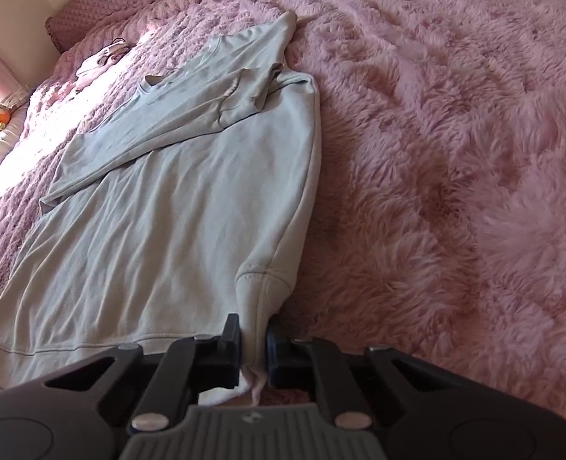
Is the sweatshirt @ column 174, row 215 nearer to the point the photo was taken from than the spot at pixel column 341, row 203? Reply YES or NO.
NO.
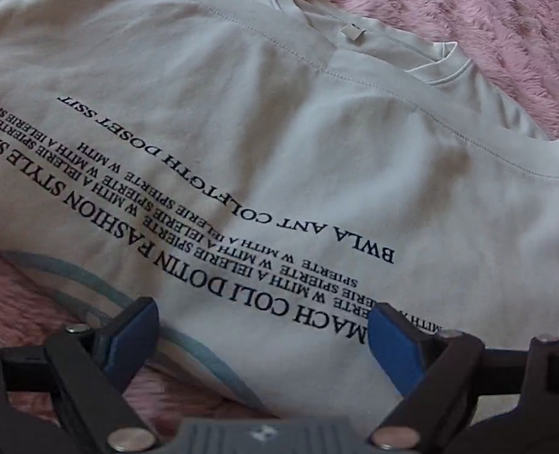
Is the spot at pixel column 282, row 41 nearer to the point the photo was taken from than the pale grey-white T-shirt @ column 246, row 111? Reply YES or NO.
NO.
